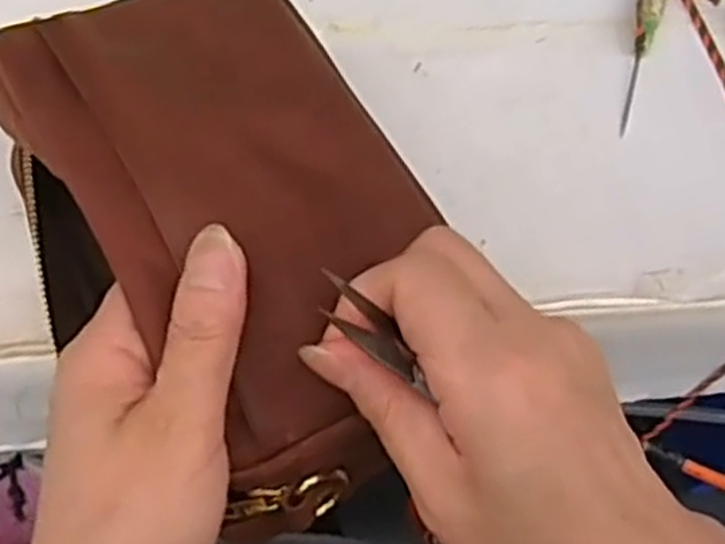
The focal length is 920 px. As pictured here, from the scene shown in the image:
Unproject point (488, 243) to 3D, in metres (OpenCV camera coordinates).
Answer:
(0.053, -0.012, 0.390)

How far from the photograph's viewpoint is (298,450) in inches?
11.38

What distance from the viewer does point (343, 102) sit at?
0.331 meters

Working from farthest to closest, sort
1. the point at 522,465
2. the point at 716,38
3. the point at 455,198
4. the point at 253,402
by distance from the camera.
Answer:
the point at 716,38 > the point at 455,198 > the point at 253,402 > the point at 522,465

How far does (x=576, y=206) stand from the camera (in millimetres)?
403

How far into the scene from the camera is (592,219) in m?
0.400

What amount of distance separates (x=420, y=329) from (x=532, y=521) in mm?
57

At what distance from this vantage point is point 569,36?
1.462 ft

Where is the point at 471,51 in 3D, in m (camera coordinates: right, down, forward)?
(0.053, -0.106, 0.439)

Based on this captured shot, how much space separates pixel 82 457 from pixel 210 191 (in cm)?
9.0

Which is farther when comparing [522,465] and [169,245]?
[169,245]

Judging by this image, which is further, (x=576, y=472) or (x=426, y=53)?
(x=426, y=53)

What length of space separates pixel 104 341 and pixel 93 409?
0.072 feet

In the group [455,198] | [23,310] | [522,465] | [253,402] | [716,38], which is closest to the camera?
[522,465]

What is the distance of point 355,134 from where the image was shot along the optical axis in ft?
1.063

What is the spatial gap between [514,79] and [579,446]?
0.764 ft

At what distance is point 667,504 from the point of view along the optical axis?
0.264m

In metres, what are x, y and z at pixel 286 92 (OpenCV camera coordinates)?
(-0.027, -0.063, 0.321)

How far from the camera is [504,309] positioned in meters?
0.255

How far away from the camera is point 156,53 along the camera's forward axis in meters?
0.314

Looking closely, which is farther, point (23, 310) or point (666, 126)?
point (666, 126)

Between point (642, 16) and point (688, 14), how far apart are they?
0.028 meters

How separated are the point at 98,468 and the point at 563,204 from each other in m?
0.235
